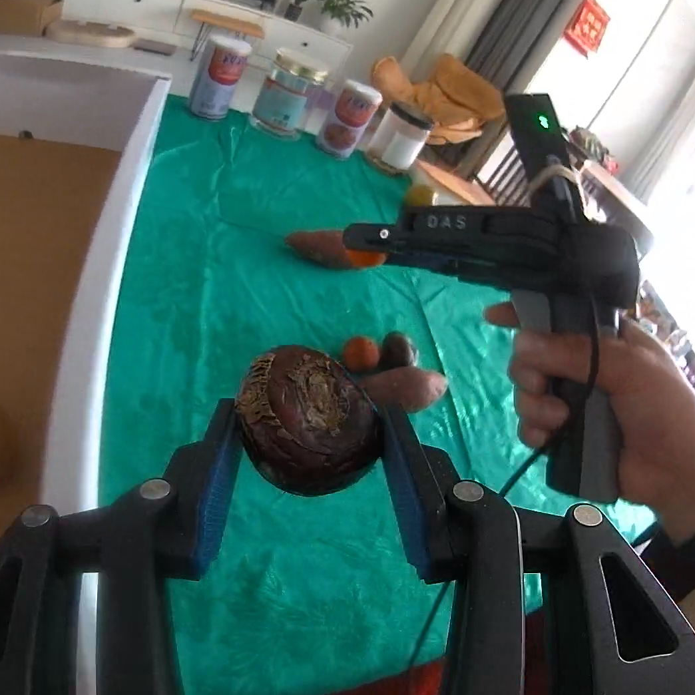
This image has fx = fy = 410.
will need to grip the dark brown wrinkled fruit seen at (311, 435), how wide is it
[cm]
3.6cm, roughly.

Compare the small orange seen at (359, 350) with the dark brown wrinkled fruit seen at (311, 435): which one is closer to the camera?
It looks like the dark brown wrinkled fruit is nearer.

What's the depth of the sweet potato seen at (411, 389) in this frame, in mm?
308mm, roughly.

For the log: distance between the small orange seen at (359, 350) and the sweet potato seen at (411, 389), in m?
Looks like 0.054m.

